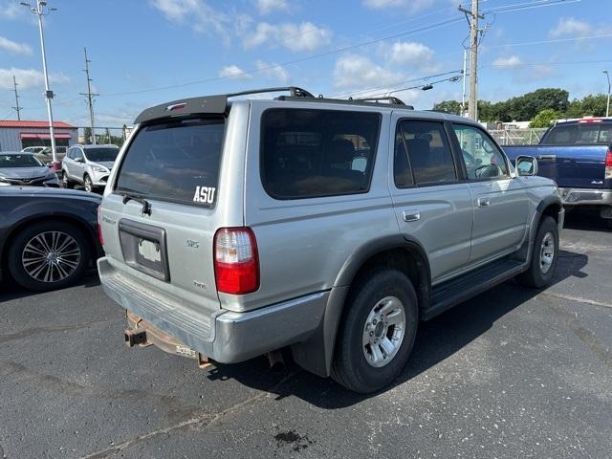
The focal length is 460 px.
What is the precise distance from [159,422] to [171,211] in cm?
129

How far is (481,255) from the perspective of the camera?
4.05 meters

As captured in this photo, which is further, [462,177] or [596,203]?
[596,203]

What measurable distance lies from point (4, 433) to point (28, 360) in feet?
3.25

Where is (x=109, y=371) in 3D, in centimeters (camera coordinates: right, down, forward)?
(-146, 105, 338)

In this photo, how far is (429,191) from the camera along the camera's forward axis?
3.33m

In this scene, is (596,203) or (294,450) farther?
(596,203)

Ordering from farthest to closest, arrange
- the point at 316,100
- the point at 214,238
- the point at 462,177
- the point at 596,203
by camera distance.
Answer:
1. the point at 596,203
2. the point at 462,177
3. the point at 316,100
4. the point at 214,238

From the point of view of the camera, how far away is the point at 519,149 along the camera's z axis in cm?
841

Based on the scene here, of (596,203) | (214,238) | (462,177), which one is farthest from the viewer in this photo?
(596,203)

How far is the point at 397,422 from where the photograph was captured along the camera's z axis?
2.77m

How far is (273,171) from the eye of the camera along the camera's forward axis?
246 cm

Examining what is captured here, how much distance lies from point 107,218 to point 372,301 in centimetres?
197

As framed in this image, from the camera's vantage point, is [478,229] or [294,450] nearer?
[294,450]

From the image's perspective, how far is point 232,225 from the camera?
2250mm

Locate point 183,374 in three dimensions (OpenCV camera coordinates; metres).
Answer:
(-0.90, 1.06, 3.34)

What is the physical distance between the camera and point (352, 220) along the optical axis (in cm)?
270

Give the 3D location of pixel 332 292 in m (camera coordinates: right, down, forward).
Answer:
(0.15, 0.36, 2.61)

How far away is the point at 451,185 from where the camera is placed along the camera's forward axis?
11.8 ft

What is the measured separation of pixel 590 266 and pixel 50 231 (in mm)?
6710

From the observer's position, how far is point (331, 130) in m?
2.82

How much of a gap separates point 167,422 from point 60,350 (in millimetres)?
1508

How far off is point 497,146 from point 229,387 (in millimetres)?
3313
